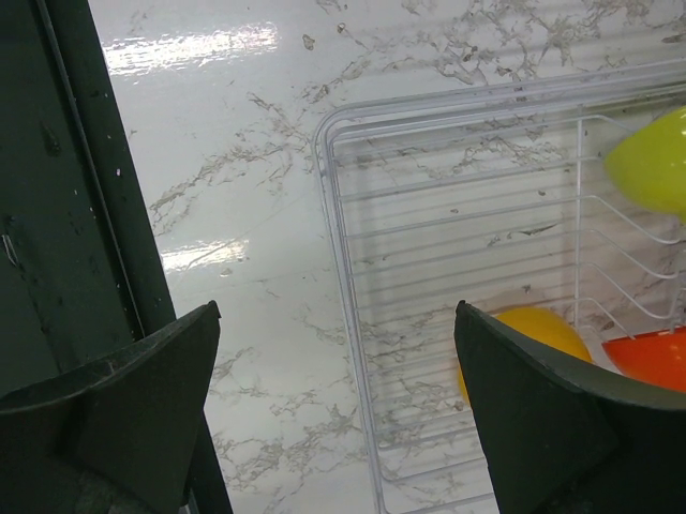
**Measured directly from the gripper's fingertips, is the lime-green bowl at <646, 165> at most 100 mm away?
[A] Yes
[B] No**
B

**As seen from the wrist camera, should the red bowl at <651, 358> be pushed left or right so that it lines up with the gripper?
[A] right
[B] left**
B

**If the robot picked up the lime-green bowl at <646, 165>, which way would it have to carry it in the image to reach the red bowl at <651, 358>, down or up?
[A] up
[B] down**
B

